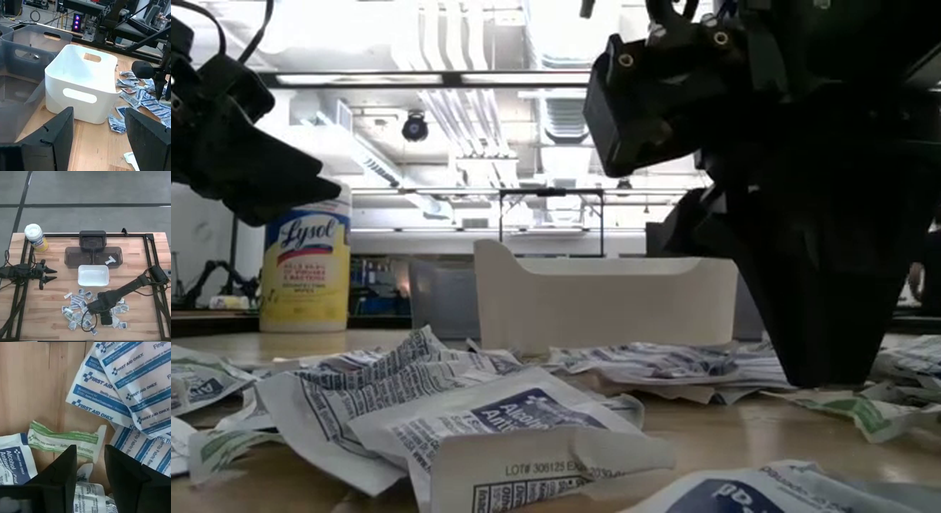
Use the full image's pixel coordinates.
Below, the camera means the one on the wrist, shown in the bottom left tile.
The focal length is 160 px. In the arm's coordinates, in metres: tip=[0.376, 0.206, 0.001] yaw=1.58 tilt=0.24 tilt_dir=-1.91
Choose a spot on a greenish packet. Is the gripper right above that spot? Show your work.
Greenish packet: at (63, 439)
Going straight down, the gripper lands at: (95, 450)
Gap right in the picture ~ -0.024 m
Gap up in the picture ~ 0.007 m
Picture right, in the arm's axes = (cos(yaw), sin(yaw)) = (cos(1.58), sin(1.58)) = (-0.009, 1.000)
Picture up, in the arm's axes = (-sin(yaw), cos(yaw)) = (-1.000, -0.009)
Move = gap right * picture right + gap up * picture up = -0.024 * (-0.009, 1.000) + 0.007 * (-1.000, -0.009) = (-0.007, -0.024) m
New position = tip + move = (0.376, 0.206) + (-0.007, -0.024) = (0.369, 0.182) m
Length of the move = sqrt((-0.007)**2 + (-0.024)**2) = 0.025 m
Lined up (within 0.02 m)? 0.025 >= 0.02, so no
